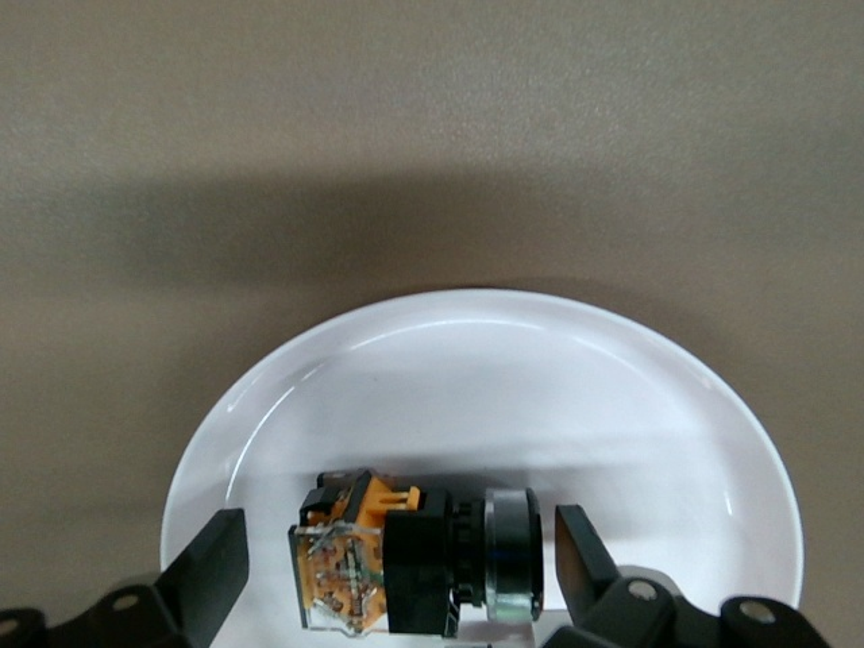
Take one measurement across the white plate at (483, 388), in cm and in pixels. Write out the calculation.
Physical size ≈ 16.4 cm
Opposite edges: (171, 487), (767, 435)
Apparent size = √((767 − 171)² + (487 − 435)²) = 598 px
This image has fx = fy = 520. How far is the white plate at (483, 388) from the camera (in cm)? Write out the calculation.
Depth = focal length × physical size ÷ apparent size = 520 × 16.4 ÷ 598 = 14.3 cm
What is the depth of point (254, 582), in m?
0.170
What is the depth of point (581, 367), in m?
0.147
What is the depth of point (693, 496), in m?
0.158
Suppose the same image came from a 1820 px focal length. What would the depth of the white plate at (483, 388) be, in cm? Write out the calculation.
Depth = focal length × physical size ÷ apparent size = 1820 × 16.4 ÷ 598 = 49.9 cm
